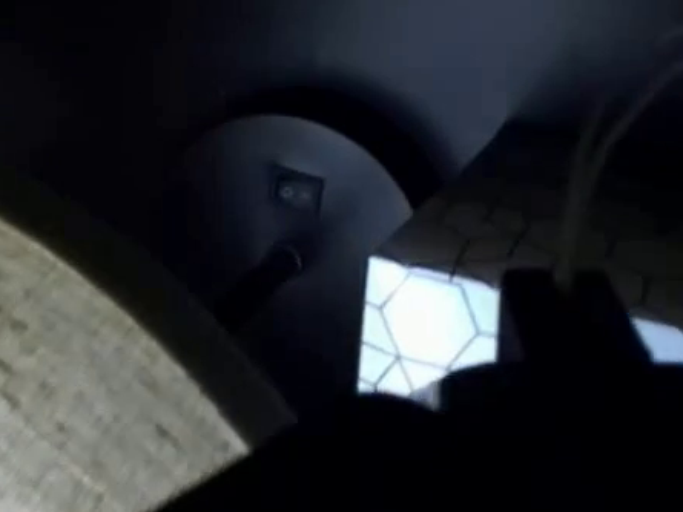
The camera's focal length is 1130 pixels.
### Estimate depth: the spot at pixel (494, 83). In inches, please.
The depth is 16.4 in.

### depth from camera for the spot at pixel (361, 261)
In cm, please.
The depth is 45.5 cm.

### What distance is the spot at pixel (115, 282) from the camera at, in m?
That's 0.193 m.

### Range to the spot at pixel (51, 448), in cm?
It's about 17.3 cm away.

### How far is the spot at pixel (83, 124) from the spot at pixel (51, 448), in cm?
Roughly 33.7 cm.

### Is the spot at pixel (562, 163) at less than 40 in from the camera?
yes

